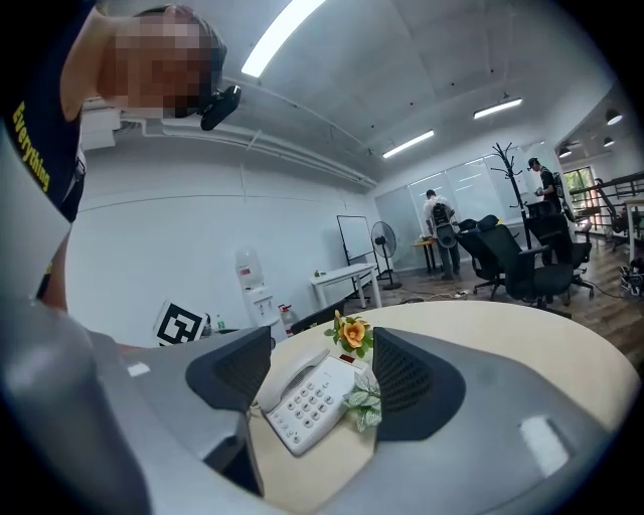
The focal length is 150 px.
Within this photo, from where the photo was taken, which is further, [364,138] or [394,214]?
[394,214]

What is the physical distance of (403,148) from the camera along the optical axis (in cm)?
262.6

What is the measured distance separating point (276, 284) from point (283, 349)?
1627 mm

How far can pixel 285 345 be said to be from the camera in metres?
0.54

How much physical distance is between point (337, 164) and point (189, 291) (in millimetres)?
3146

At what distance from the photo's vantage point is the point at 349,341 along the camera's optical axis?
29.7cm

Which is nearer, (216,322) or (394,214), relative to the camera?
(216,322)

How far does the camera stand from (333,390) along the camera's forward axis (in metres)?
0.23

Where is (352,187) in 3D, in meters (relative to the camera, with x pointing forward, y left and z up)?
(4.134, -0.904, 1.953)

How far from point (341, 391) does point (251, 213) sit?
2206 millimetres

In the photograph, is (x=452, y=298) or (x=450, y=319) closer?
(x=450, y=319)

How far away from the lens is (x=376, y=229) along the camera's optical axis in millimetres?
3109

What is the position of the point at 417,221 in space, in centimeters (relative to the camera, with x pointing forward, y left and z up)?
(375.5, -264.6, 92.3)

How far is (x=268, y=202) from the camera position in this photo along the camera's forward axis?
7.239ft

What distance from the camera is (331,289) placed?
2.79 m

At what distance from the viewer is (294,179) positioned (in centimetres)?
267.7

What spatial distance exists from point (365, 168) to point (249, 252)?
4.35 meters
